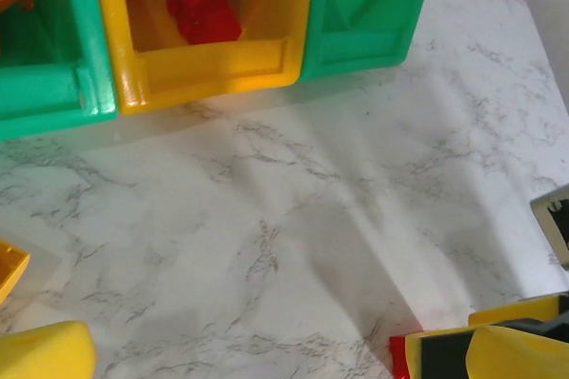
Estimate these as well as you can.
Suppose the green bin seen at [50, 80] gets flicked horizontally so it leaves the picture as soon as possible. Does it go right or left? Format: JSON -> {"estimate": "left"}
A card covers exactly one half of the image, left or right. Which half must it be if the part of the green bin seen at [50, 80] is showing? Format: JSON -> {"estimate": "right"}
